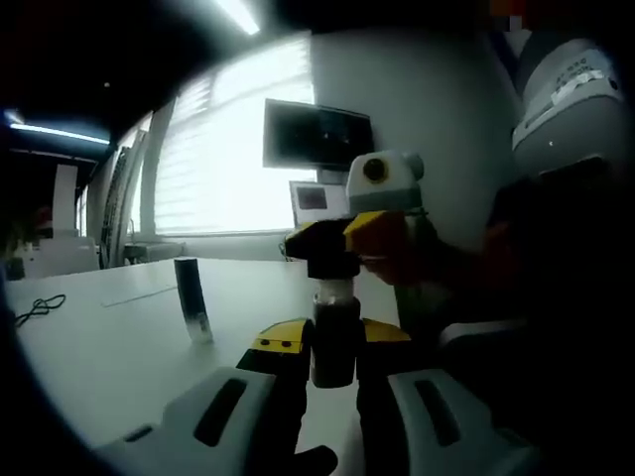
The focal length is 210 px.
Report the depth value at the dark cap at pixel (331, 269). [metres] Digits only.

0.103

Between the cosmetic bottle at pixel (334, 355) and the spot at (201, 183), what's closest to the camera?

cosmetic bottle at pixel (334, 355)

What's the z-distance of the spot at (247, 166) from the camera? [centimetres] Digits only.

136.8

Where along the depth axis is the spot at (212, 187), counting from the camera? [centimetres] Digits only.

144.7

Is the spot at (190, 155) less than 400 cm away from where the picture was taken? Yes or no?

Yes.

